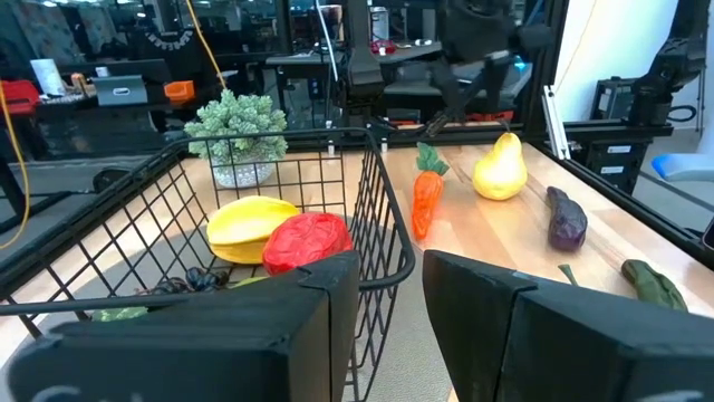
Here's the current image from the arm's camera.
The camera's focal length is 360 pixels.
Looking through the camera, the spot at pixel <464, 143> is about 74cm away.
Comparing the spot at pixel <463, 218> and the spot at pixel <63, 199>, the more distant object is the spot at pixel <63, 199>.
As the crow flies, the spot at pixel <199, 78> to the spot at pixel <464, 143> is 222cm.
